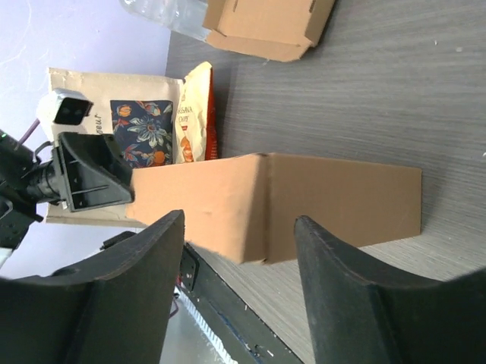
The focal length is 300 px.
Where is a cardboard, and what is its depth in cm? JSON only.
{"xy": [241, 204], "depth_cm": 16.4}
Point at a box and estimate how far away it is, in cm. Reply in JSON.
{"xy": [270, 29], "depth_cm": 43.7}
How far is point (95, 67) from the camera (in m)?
0.742
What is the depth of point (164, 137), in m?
0.642
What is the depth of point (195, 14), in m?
0.531
